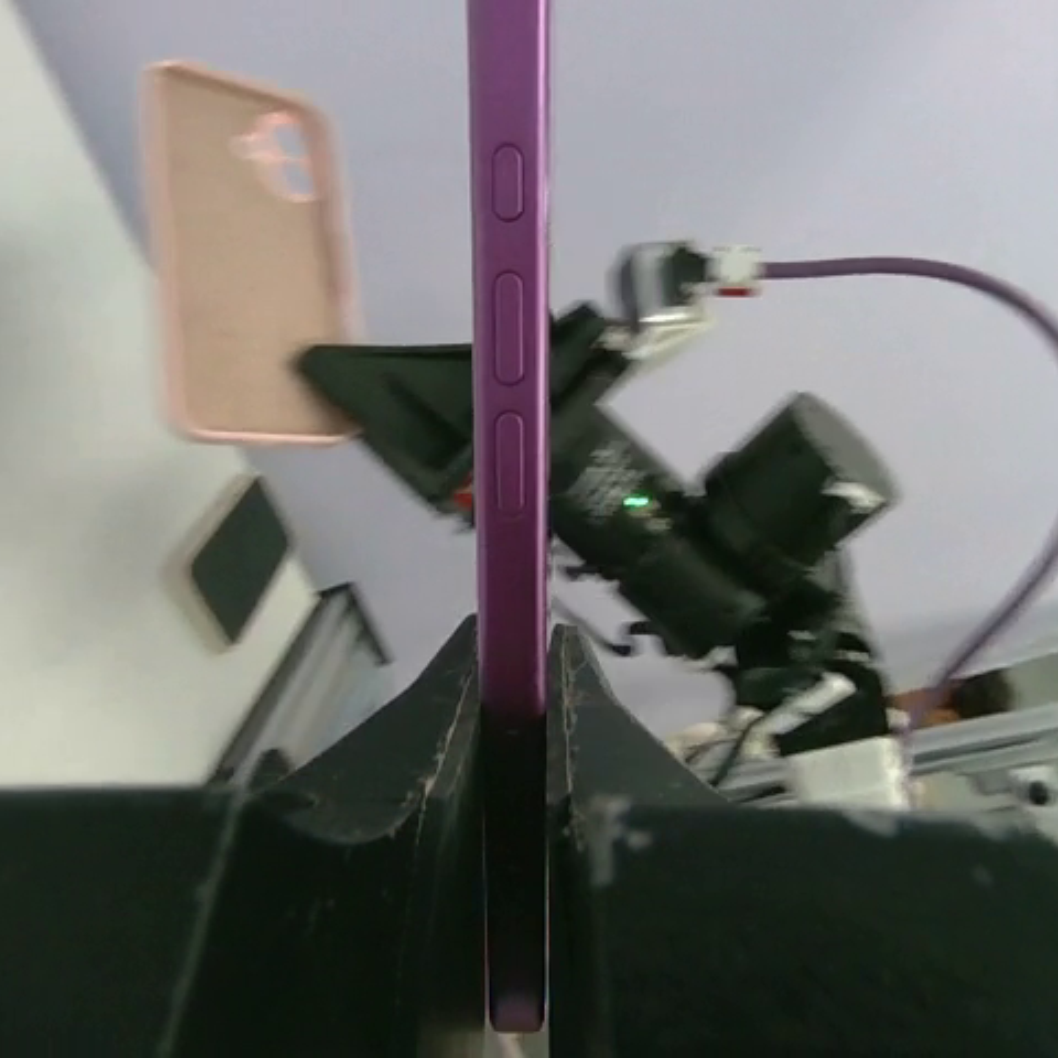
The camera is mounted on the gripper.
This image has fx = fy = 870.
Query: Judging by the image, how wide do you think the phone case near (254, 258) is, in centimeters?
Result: 7.8 cm
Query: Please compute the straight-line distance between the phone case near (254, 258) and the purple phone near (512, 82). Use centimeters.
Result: 28.3 cm
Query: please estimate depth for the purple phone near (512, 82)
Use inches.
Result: 3.4 in
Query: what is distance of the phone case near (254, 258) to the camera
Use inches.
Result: 13.3 in
